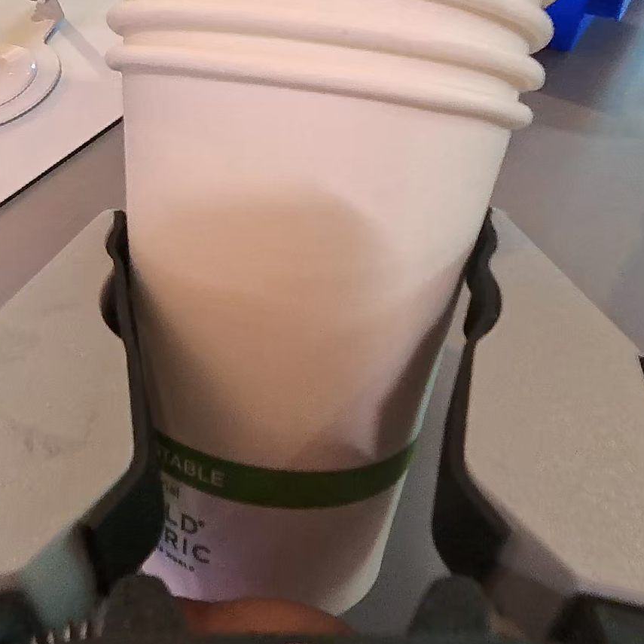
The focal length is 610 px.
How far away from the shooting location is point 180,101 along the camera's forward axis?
9.1cm

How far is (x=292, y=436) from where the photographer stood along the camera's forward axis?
115 mm

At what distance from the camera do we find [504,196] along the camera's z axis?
260 millimetres

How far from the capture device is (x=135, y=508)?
0.07m

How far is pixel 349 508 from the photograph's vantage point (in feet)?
0.42

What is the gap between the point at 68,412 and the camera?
0.08 metres

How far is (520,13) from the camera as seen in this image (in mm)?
89

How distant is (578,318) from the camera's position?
98 mm
